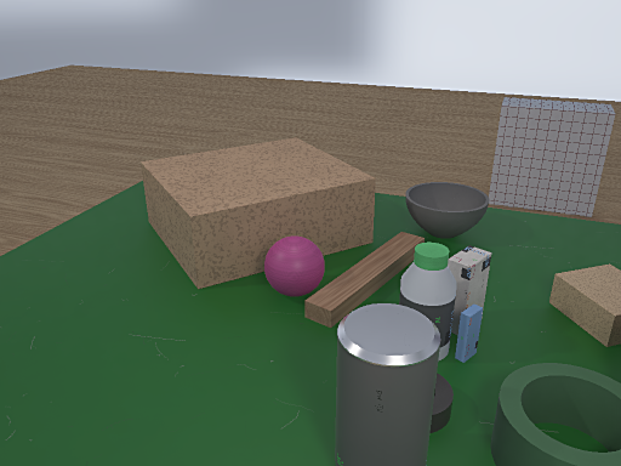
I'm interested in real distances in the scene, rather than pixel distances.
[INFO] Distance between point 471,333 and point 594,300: 13.9 cm
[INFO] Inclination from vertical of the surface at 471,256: 89°
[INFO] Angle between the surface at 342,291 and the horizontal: 1°
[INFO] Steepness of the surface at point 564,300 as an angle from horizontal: 90°
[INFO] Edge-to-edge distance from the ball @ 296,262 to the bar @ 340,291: 0.8 cm
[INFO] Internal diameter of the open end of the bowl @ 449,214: 10.1 cm
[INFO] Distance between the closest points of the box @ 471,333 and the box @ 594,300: 12.4 cm
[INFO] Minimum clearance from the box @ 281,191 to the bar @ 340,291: 3.4 cm
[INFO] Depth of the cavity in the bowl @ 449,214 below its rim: 5.0 cm
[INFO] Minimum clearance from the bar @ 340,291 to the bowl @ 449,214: 2.4 cm
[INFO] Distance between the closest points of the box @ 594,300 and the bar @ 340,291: 16.4 cm
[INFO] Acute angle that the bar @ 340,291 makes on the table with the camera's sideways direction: 53°
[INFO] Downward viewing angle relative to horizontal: 25°
